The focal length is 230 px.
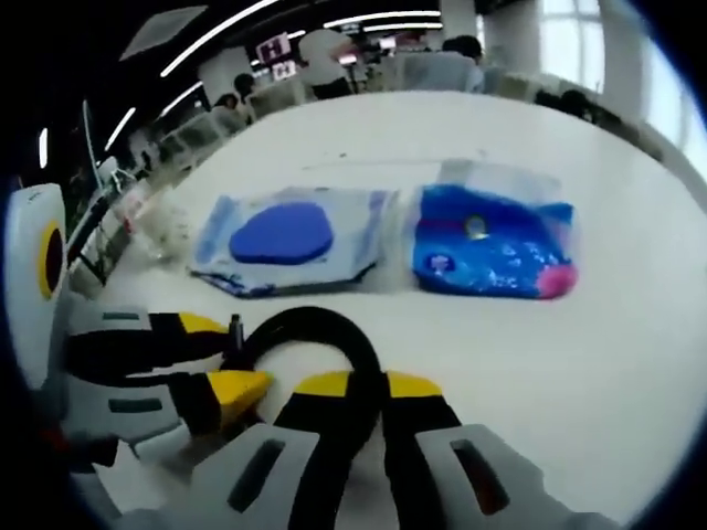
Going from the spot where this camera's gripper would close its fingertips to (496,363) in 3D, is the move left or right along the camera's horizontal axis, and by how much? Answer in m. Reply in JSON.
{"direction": "right", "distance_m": 0.066}

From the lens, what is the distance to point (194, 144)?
1.44m

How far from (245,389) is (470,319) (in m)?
0.14

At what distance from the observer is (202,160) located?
1.56 m

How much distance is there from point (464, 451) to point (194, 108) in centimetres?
578.3

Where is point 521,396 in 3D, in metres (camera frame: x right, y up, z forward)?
(0.090, -0.073, 0.097)

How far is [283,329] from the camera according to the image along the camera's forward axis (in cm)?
14.8

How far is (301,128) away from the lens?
1.538ft

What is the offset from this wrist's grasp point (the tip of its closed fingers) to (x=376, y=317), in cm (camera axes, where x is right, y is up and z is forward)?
(-0.4, 2.4, 2.0)

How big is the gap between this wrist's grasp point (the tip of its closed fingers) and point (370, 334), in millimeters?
22

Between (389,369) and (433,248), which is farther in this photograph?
(433,248)

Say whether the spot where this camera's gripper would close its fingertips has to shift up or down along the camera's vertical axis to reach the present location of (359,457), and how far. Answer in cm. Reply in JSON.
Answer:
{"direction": "down", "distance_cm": 4.5}

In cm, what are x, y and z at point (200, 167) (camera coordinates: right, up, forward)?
(-47.2, 29.4, 50.4)

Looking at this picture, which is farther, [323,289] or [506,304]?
[323,289]

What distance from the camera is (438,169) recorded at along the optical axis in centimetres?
24.8

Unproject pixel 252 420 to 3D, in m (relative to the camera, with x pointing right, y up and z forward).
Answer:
(-0.069, -0.093, 0.109)

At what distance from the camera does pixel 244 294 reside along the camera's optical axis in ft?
0.57

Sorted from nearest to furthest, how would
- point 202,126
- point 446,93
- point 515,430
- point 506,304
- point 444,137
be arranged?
1. point 515,430
2. point 506,304
3. point 444,137
4. point 446,93
5. point 202,126

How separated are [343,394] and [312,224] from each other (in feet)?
0.50

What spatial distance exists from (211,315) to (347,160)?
253 mm

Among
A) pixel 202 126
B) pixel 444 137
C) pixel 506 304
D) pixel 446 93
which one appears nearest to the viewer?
pixel 506 304

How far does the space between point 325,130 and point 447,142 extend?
0.25 m

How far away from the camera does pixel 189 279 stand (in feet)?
0.67

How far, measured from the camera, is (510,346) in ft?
0.39

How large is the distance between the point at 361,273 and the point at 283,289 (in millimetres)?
67

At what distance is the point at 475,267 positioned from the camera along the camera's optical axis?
0.15m

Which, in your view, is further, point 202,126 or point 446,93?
point 202,126
